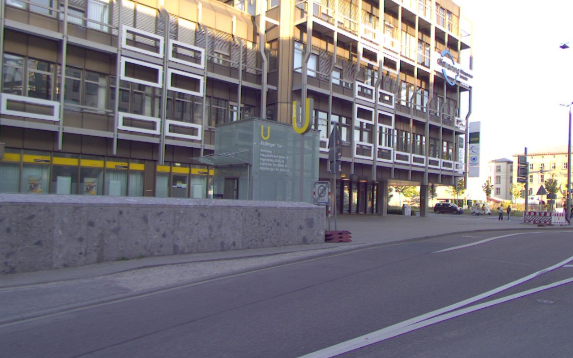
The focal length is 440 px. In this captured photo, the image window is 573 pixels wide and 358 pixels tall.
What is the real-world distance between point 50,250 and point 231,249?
3.80 m

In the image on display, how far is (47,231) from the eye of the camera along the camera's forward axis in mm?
8105

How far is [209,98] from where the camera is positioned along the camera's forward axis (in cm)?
2678

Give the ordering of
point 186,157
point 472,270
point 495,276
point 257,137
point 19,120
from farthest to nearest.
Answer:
point 186,157, point 19,120, point 257,137, point 472,270, point 495,276

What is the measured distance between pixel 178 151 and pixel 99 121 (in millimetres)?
4649

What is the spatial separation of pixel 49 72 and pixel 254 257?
1656 cm

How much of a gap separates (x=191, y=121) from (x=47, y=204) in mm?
16910

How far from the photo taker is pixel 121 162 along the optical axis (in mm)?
23162

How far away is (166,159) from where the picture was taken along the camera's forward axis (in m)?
25.7

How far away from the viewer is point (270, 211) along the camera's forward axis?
11.5 m

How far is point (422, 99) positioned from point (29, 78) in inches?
1230

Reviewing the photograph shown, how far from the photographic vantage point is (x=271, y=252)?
34.1 feet

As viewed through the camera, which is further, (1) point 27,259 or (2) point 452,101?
(2) point 452,101

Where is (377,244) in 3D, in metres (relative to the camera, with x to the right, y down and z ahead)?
(2.52, 1.76, 12.27)

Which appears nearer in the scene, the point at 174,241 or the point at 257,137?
the point at 174,241

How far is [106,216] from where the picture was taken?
28.8 ft

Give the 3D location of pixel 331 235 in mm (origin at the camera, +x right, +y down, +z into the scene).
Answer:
(1333, 1608, 13046)

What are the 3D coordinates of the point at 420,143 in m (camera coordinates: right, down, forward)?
(12.26, -3.13, 40.39)

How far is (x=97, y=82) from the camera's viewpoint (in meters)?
22.6

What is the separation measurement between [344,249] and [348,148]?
20.3 metres

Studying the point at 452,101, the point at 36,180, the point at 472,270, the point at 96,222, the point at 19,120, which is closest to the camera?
the point at 472,270

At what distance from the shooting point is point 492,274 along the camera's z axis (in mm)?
7717

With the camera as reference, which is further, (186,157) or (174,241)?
(186,157)
